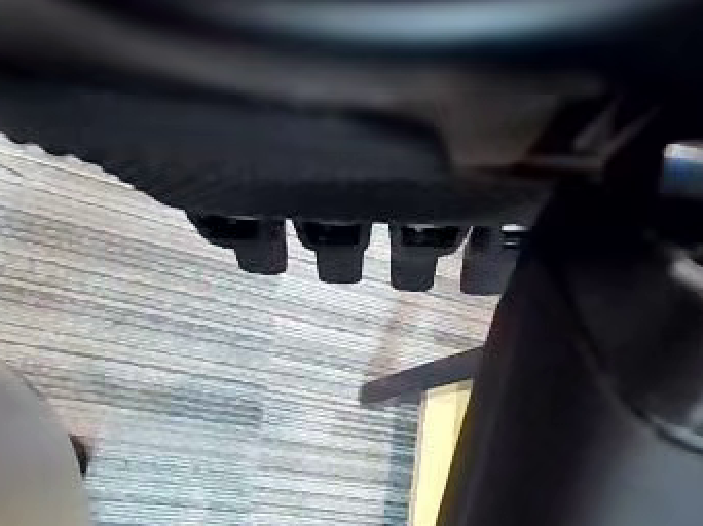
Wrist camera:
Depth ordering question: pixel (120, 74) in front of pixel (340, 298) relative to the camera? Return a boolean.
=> true
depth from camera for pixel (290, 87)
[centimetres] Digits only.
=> 4.9
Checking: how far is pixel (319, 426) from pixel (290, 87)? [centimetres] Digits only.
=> 56.2
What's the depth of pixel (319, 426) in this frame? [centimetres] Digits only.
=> 58.3
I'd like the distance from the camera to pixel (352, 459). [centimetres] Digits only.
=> 58.6
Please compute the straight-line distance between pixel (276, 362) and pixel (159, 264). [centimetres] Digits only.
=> 13.7
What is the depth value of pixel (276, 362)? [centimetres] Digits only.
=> 58.4
